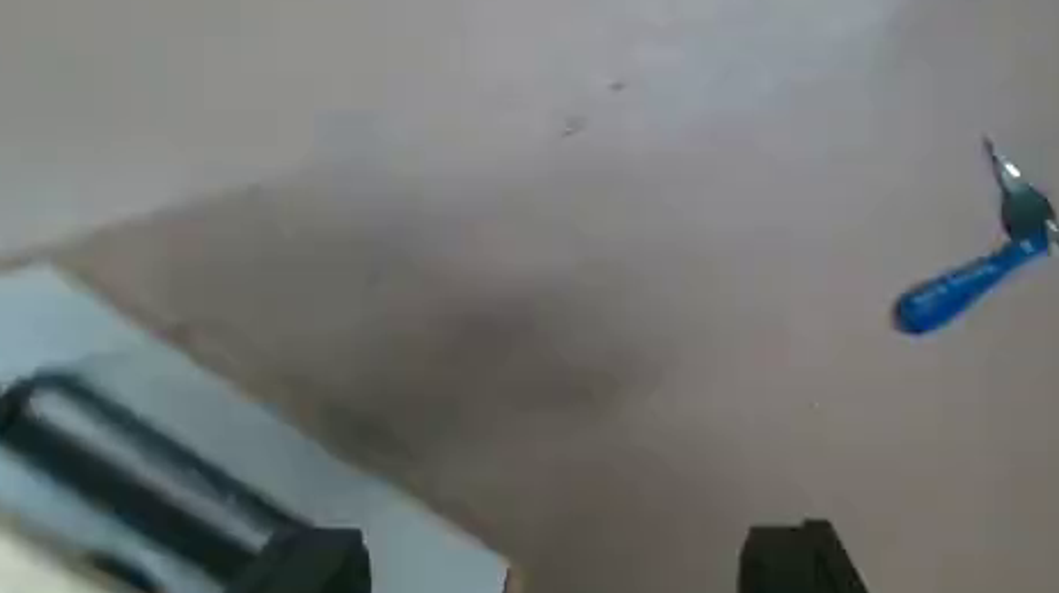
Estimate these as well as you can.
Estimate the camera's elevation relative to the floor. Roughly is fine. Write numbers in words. five hundred fourteen millimetres
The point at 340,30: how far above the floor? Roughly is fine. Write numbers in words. zero millimetres
